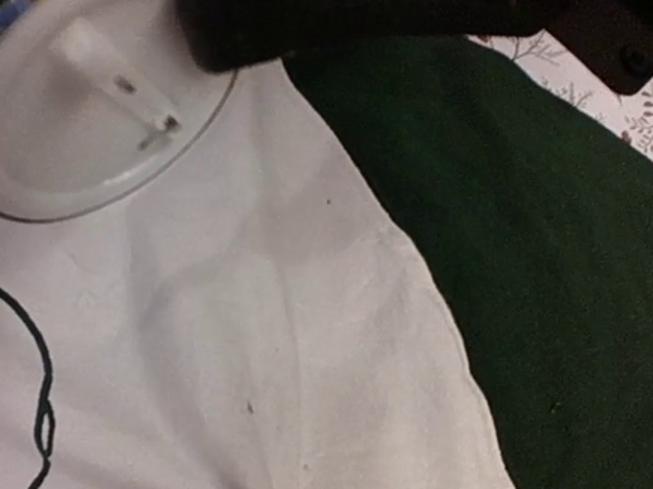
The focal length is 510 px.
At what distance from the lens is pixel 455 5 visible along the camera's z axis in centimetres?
7.6

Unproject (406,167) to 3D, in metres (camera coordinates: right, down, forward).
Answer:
(0.027, -0.026, 0.171)

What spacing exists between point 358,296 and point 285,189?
40 mm

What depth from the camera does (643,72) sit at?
3.50 inches

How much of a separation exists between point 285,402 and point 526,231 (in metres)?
0.101

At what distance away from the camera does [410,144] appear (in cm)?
17.6

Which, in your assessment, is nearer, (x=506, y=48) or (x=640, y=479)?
(x=640, y=479)

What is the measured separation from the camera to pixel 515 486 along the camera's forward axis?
13.1 cm

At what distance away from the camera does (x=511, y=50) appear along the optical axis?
0.730 ft

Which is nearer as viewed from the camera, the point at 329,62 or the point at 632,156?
the point at 329,62

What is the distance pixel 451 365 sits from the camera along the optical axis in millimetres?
144

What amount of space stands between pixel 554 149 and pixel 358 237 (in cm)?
9.8

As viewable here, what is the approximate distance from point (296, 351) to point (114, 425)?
0.053 meters

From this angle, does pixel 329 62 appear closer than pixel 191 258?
No

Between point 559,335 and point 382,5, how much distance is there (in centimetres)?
12.9

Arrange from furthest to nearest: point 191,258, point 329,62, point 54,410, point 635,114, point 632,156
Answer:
point 635,114
point 632,156
point 329,62
point 191,258
point 54,410

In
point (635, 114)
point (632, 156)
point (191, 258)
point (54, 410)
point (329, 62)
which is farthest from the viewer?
point (635, 114)

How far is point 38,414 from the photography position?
0.380 feet

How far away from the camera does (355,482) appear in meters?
0.126

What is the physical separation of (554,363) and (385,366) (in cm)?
5.8

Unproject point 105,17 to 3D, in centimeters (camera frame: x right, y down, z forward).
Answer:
(-2.1, -2.3, 4.4)

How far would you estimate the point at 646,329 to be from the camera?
0.535 ft

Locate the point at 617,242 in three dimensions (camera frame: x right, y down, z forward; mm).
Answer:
(114, -2, 179)
